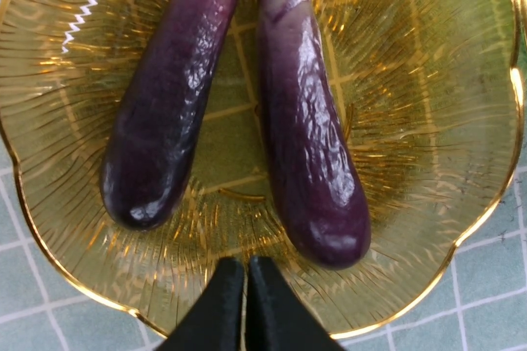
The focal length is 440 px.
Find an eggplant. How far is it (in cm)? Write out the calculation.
Position in the image: (318, 194)
Opposite edges: (264, 144), (339, 123)
Size in pixels = √((339 - 264)² + (144 - 123)²) = 78 px
Physical size ≈ 3.7 cm
Depth = focal length · physical size / size in pixels = 440 · 3.7 / 78 = 20.9 cm
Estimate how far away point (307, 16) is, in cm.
20.3
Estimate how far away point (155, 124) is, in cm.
20.1
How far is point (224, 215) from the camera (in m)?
0.25
